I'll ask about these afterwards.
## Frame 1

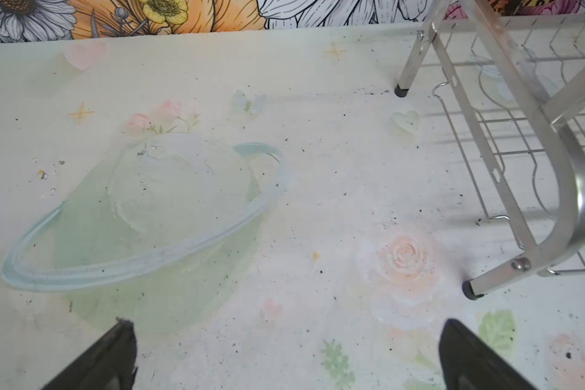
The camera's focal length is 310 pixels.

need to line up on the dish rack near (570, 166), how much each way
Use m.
right by 0.166 / up by 0.006
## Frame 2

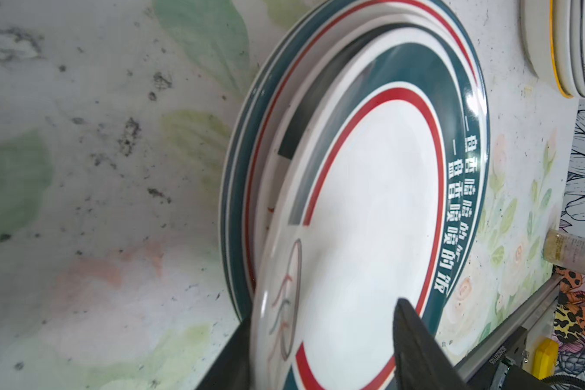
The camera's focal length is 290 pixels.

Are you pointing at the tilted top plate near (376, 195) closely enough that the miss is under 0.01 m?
No.
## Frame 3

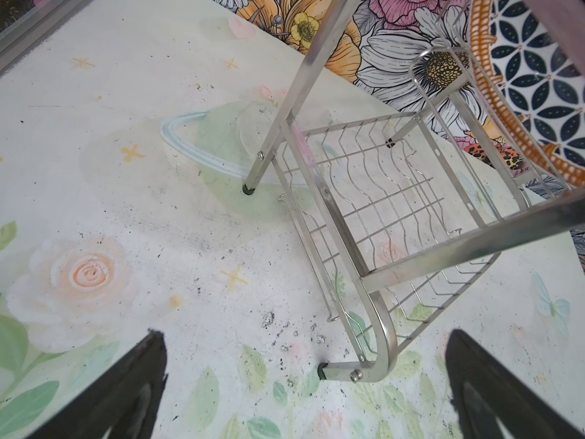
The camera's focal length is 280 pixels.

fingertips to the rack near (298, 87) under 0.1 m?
No.
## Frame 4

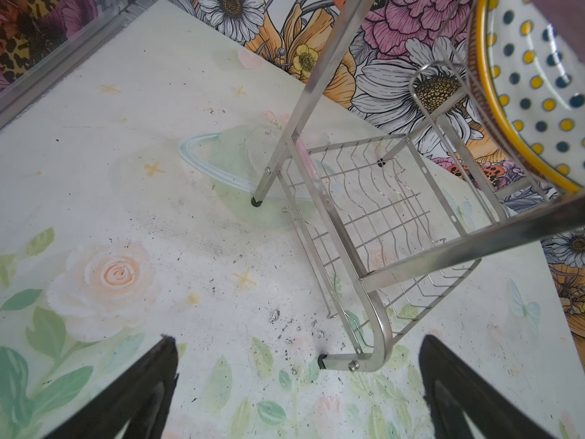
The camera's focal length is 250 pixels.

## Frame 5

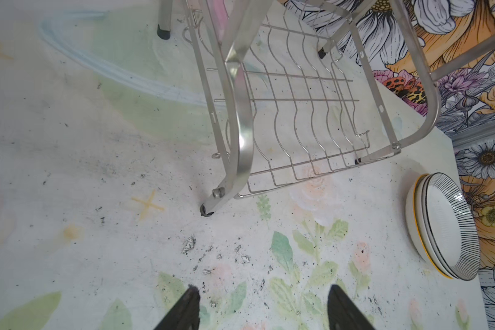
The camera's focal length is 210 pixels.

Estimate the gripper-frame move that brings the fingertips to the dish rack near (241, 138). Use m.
left by 0.013 / up by 0.051 / forward by 0.064
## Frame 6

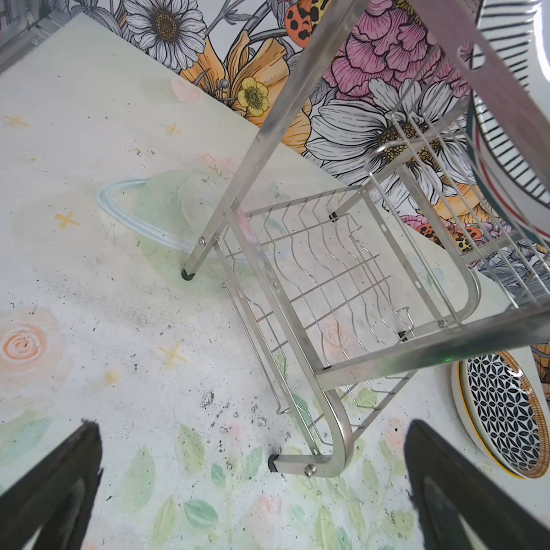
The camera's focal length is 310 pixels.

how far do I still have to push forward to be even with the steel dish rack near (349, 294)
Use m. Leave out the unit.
0.376
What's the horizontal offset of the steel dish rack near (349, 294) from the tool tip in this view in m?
right by 0.163
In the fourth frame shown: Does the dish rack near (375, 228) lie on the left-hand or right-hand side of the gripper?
right
